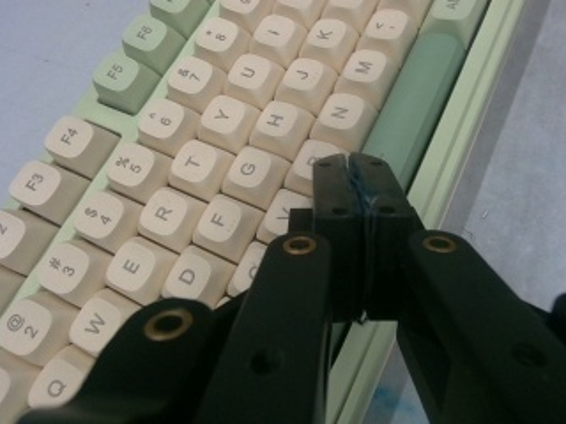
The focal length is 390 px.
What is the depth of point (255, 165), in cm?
12.1
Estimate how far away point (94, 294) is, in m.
0.116
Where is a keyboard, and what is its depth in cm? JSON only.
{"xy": [174, 151], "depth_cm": 13.0}
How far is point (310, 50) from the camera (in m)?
0.134
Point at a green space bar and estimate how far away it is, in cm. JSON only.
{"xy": [416, 94], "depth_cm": 12.2}
